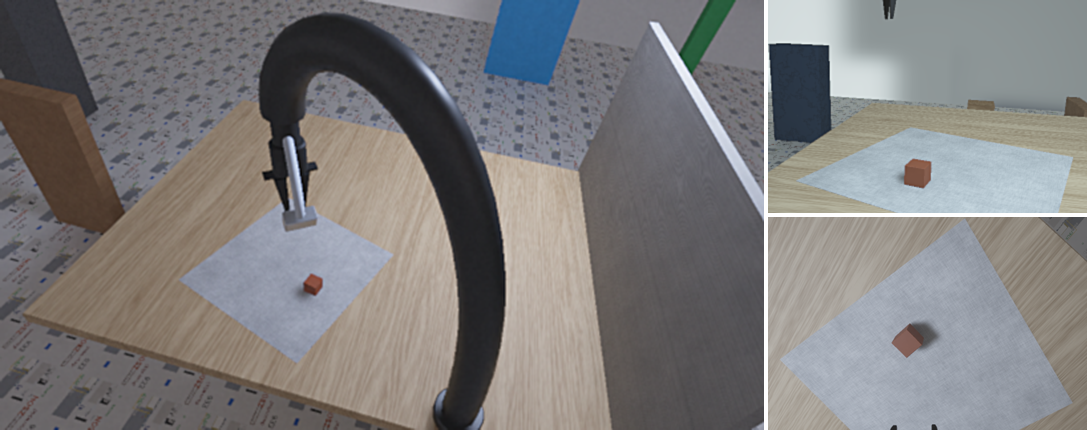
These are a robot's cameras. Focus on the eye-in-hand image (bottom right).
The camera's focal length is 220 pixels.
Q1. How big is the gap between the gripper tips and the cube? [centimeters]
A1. 20.5

